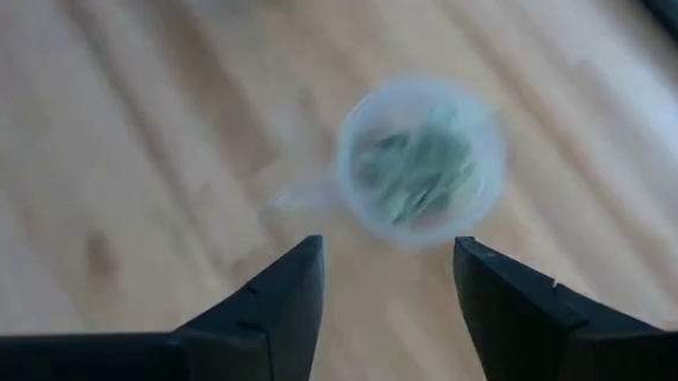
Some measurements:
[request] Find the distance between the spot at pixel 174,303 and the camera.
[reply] Close to 276 millimeters.
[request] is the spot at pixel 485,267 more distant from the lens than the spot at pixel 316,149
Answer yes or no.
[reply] no
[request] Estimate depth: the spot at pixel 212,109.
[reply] Around 302 millimeters.
